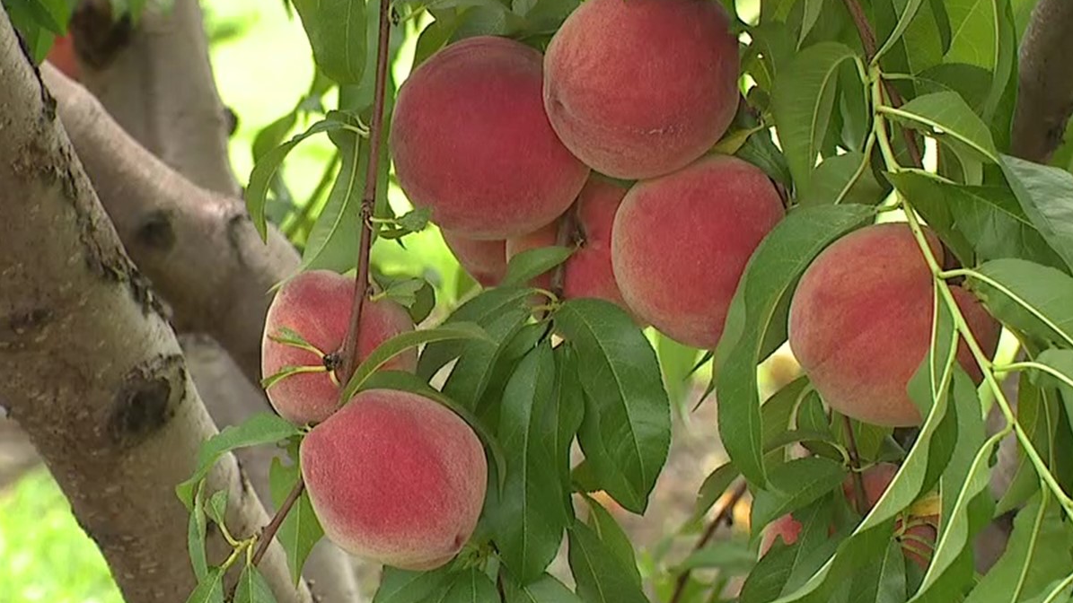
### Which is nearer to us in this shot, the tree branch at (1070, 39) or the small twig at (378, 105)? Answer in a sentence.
Comparing how far the tree branch at (1070, 39) and the small twig at (378, 105) are from the camera, the nearer is the small twig.

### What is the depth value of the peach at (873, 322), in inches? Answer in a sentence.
The peach at (873, 322) lies at roughly 36.7 inches from the camera.

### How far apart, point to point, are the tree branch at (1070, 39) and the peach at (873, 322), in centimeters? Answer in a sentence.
The actual distance between the tree branch at (1070, 39) and the peach at (873, 322) is close to 42.4 centimeters.

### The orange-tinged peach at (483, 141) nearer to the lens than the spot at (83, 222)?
Yes

